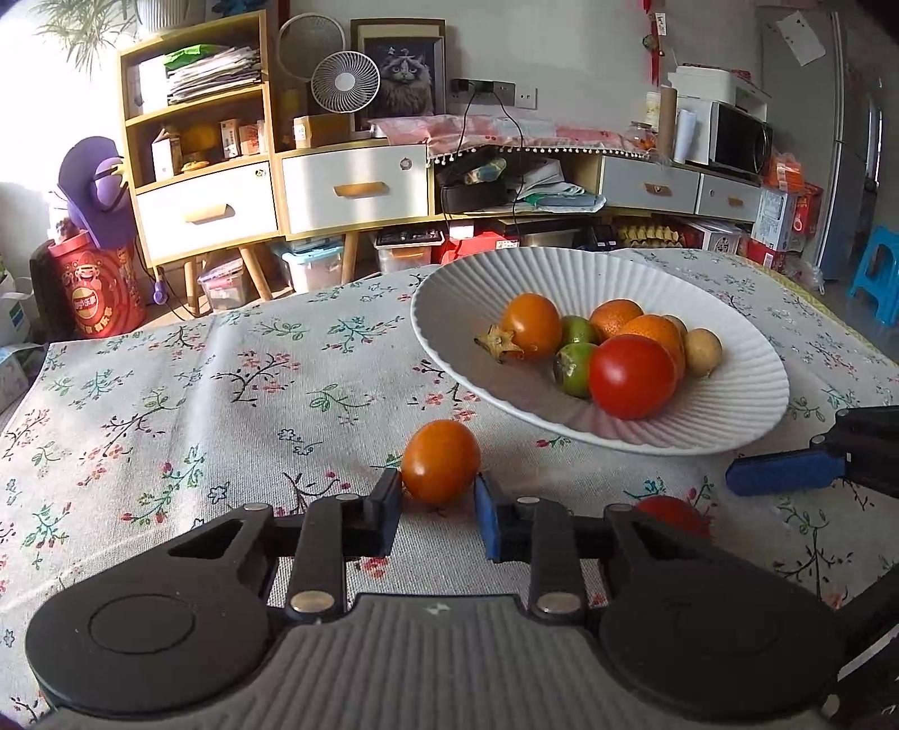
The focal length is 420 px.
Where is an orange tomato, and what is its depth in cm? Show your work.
Location: (440, 469)
Edges: (427, 504), (455, 420)
Size in the image = sqrt((455 - 427)^2 + (504 - 420)^2) = 89 px
Actual size: about 3.1 cm
Distance from the camera = focal length * actual size / size in the image = 420 * 3.1 / 89 = 14.6 cm
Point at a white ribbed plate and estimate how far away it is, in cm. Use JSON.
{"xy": [449, 292], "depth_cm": 22.9}
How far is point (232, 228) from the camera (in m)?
0.890
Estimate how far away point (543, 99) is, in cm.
114.0
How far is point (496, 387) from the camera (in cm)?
16.6
